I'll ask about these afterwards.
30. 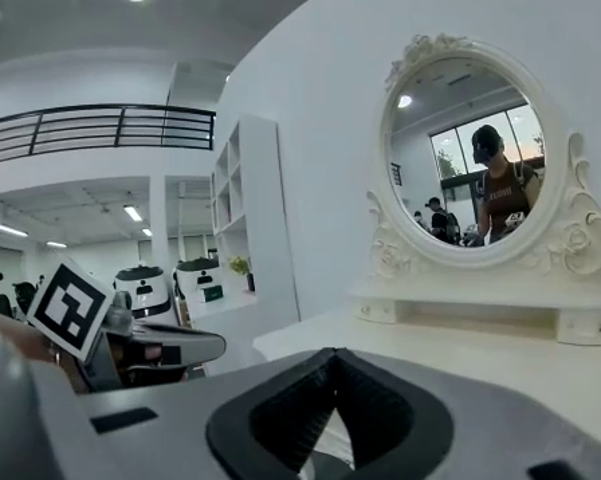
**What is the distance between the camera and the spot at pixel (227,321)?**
About 101.4 centimetres.

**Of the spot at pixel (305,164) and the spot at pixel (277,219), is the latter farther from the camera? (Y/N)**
Y.

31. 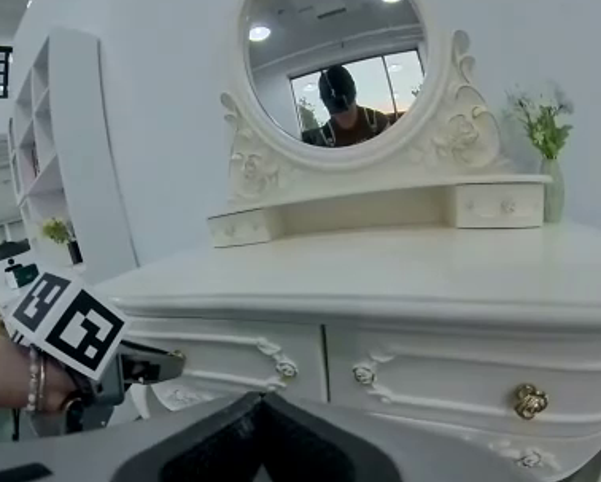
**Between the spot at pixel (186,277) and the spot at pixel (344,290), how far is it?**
About 26.0 centimetres.

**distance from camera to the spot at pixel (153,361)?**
About 20.4 centimetres.

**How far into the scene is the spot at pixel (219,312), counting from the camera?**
About 24.7 centimetres.

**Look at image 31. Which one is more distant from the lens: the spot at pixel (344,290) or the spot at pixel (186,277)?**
The spot at pixel (186,277).

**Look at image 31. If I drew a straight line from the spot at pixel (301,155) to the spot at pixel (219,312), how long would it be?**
About 46.1 centimetres.

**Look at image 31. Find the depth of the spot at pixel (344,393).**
About 24.2 centimetres.

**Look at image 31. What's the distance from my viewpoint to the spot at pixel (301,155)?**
About 59.1 centimetres.

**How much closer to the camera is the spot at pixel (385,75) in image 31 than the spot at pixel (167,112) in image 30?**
250.3 centimetres.

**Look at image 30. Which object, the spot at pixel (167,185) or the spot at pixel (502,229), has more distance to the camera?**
The spot at pixel (167,185).

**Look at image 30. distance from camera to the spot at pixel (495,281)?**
About 34.2 centimetres.

